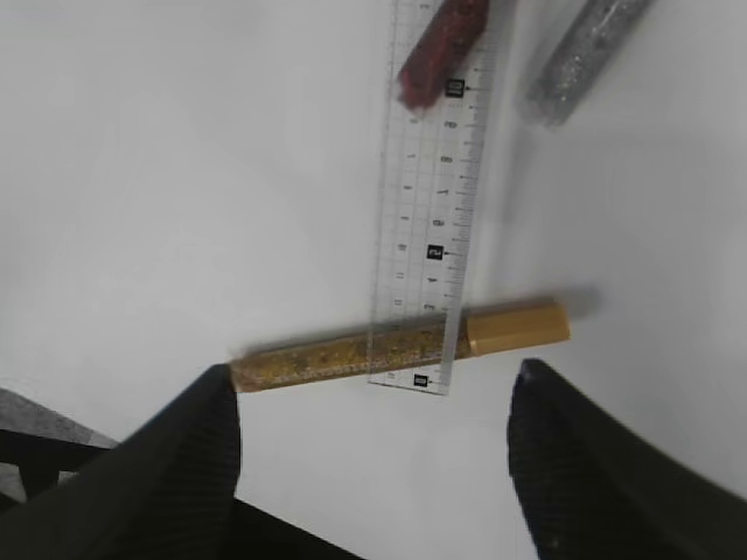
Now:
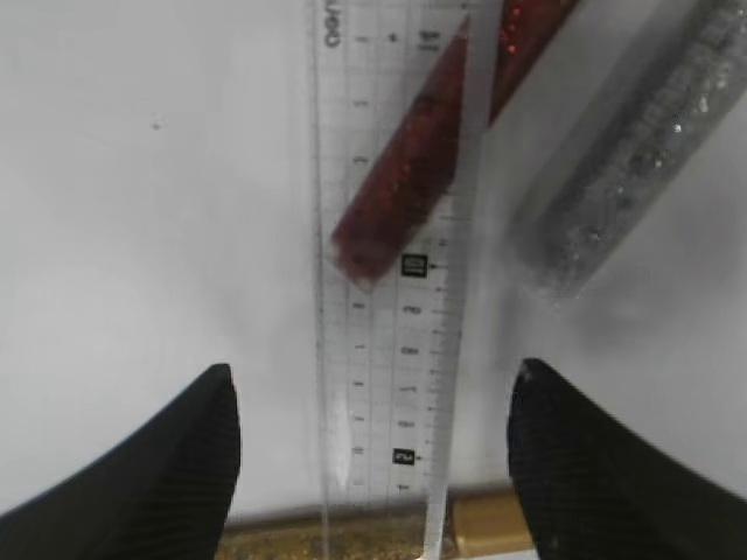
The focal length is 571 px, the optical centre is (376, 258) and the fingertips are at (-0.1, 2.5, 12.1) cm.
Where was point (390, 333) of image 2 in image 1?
[433, 144]
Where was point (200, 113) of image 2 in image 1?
out of view
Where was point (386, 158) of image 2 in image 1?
[442, 6]
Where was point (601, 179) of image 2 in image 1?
[584, 23]
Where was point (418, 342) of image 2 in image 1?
[453, 152]
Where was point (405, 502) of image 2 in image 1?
[433, 297]
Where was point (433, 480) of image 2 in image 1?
[456, 274]
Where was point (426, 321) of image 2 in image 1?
[460, 134]
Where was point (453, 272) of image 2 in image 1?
[482, 93]
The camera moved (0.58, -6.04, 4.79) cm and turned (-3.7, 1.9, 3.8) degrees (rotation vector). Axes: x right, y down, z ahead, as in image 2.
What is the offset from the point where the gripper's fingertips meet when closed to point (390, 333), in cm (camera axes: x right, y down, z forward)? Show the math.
In image 1: (433, 144)
Lens distortion: small
Corrected for the turn = (433, 144) rotated by (3.7, -1.9, -3.8) degrees = (406, 103)
Disparity in y = 103 - 333 = -230 px
Pixels from centre = 103 - 258 = -155 px
Depth = (focal length * move down - pixels from centre * move ahead) / disparity = (571 * (-6.04) - (-155) * 4.79) / (-230) = (-3448.84 - (-742.45)) / (-230) = -2706.39 / (-230) = 11.8 cm
Right of the camera = (x - centre x) * depth / focal length = (390 - 376) * 11.8 / 571 = 0.3 cm
Down from the camera = (y - centre y) * depth / focal length = (333 - 258) * 11.8 / 571 = 1.5 cm
Offset = (right, down, depth) - fingertips = (0.3, 1.5, 11.8) - (-0.1, 2.5, 12.1) = (0.4, -1.0, -0.3) cm
Is that point where the fingertips would close? maybe
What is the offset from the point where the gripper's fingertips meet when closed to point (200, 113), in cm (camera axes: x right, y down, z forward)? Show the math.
In image 1: out of view, so can't triangulate
Depth by eye ≈ 11.7 cm
Right of the camera = (x - centre x) * depth / focal length = (200 - 376) * 11.7 / 571 = -3.6 cm
Down from the camera = (y - centre y) * depth / focal length = (113 - 258) * 11.7 / 571 = -3.0 cm
Offset = (right, down, depth) - fingertips = (-3.6, -3.0, 11.7) - (-0.1, 2.5, 12.1) = (-3.5, -5.5, -0.4) cm
Is that point where the fingertips would close? no
